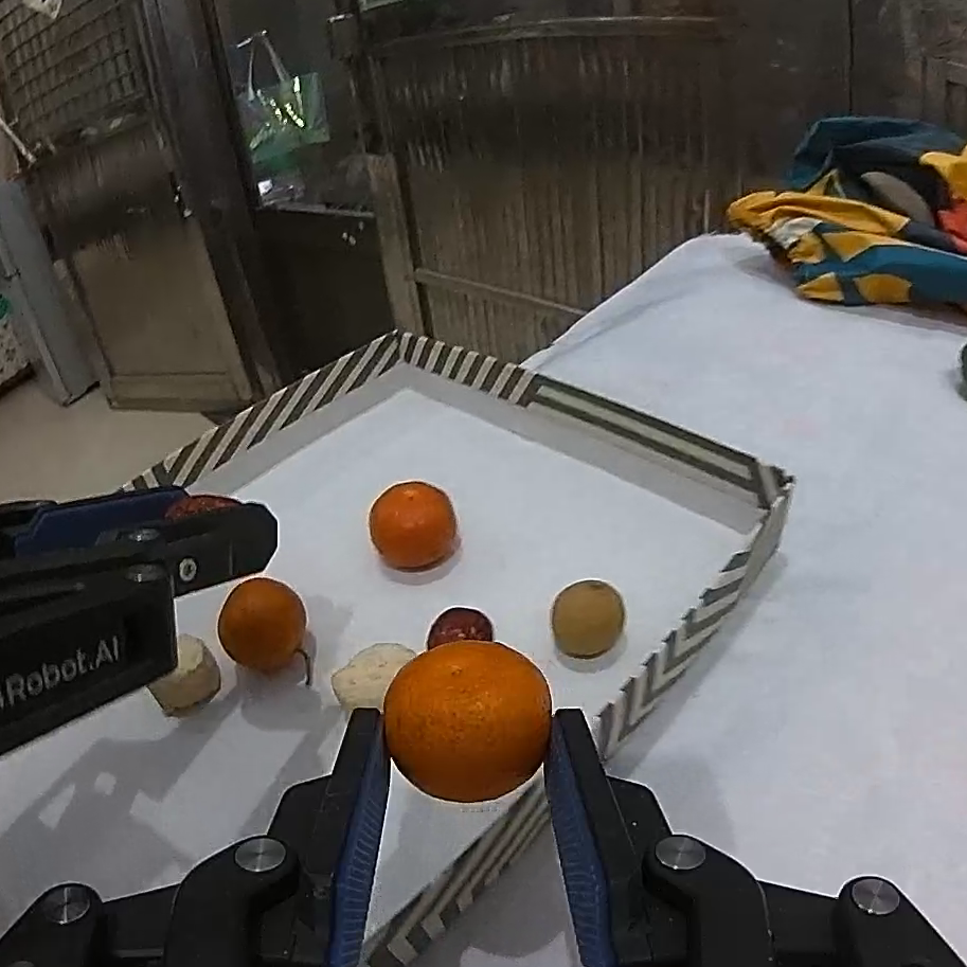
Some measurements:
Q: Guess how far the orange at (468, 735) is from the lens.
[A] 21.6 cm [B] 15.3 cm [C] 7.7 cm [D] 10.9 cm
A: D
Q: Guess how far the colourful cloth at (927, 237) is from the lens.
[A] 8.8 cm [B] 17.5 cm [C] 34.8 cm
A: C
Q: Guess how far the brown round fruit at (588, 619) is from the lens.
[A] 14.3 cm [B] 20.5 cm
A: B
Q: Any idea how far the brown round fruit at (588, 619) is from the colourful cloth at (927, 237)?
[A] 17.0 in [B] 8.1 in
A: A
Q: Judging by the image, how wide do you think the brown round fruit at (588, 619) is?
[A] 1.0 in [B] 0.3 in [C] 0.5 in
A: A
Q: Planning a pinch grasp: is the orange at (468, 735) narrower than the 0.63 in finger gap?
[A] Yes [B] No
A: B
